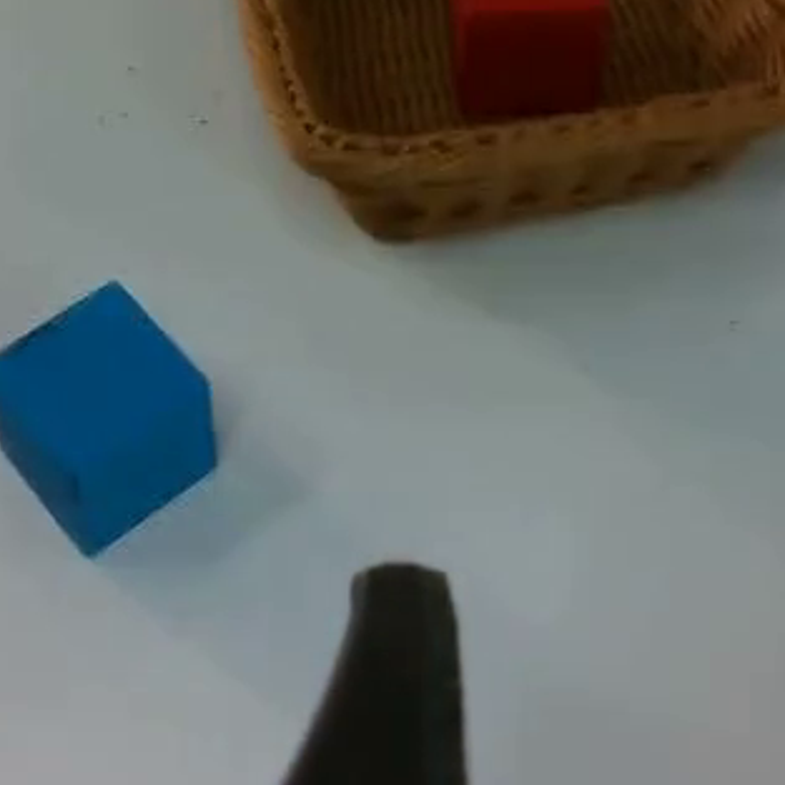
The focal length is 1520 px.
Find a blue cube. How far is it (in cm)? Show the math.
Pixel: (99, 405)
Opposite edges: (41, 326), (167, 501)
Size in the image = sqrt((167 - 41)^2 + (501 - 326)^2) = 216 px
Actual size: about 6.5 cm
Distance = focal length * actual size / size in the image = 1520 * 6.5 / 216 = 45.7 cm
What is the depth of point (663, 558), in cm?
45.1
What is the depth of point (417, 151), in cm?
46.7
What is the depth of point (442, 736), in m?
0.09
